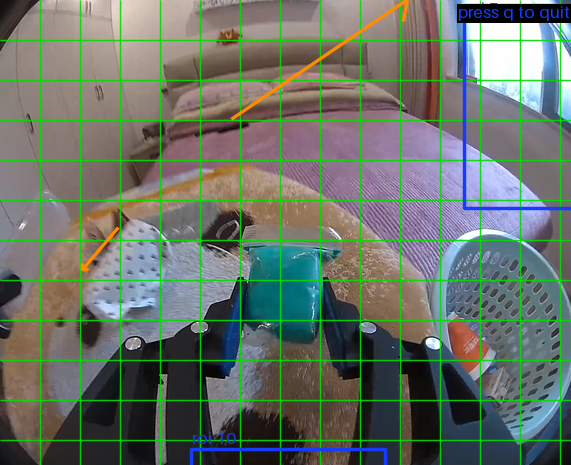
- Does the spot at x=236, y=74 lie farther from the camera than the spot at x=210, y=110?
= yes
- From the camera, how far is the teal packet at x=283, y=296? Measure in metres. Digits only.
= 0.101
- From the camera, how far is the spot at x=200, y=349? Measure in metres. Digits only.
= 0.070
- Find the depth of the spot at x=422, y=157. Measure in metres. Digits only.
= 0.737
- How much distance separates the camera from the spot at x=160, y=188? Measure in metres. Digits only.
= 0.302
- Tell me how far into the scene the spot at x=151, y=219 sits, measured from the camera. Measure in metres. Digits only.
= 0.238
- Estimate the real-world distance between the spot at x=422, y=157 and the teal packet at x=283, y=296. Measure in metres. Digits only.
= 0.896
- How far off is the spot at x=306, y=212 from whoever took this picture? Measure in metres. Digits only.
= 0.217
